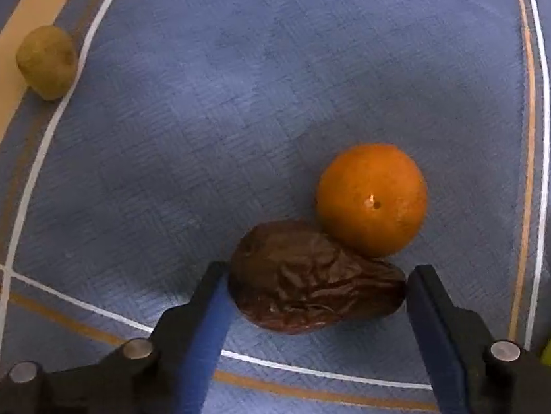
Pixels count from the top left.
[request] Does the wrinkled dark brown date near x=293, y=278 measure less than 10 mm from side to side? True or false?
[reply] False
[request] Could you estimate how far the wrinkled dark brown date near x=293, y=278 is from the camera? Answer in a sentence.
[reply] I'd say 100 mm.
